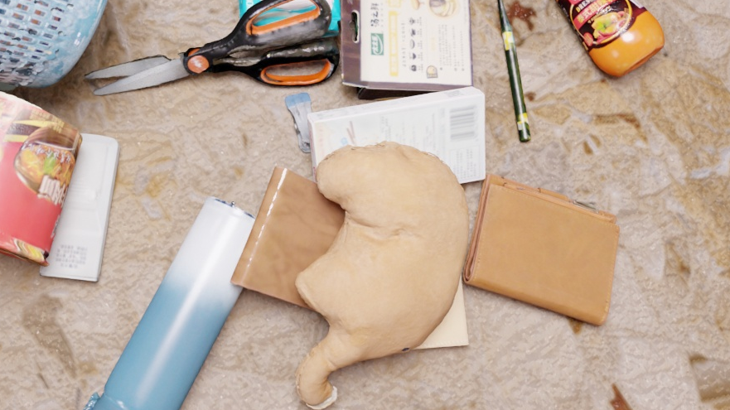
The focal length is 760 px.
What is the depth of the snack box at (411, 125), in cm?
67.3
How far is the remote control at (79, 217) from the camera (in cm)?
65.3
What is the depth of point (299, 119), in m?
0.68
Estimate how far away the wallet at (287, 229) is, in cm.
63.5
